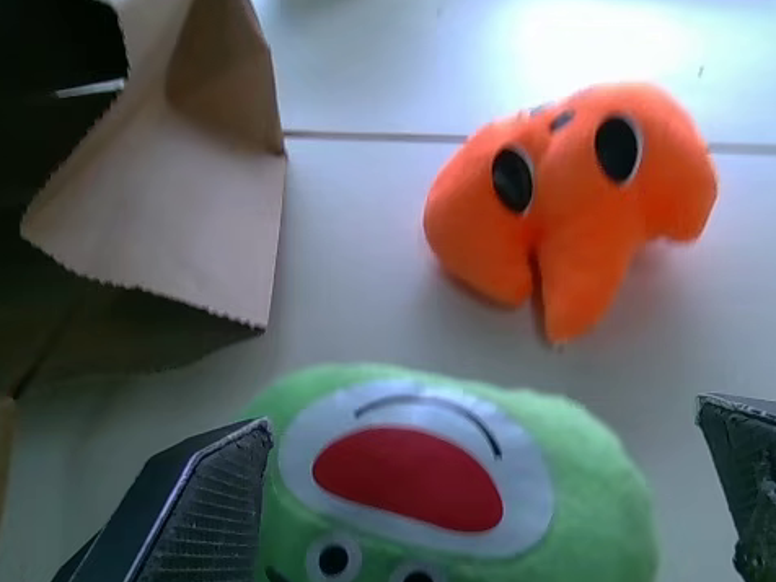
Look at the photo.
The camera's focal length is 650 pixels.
Q1. After rotating the picture half a turn, is the orange plush toy at <576, 196> on the left or right of the green plush toy at <437, 563>?
a: left
b: right
A1. a

Q2. Suppose the orange plush toy at <576, 196> gets packed so it sits right over the green plush toy at <437, 563>. In the photo, does the orange plush toy at <576, 196> move left or right?
a: left
b: right
A2. a

Q3. Moving straight at a fixed speed, which of the green plush toy at <437, 563> or the orange plush toy at <576, 196> would take the camera more seconds to touch?
a: the orange plush toy
b: the green plush toy
A3. a

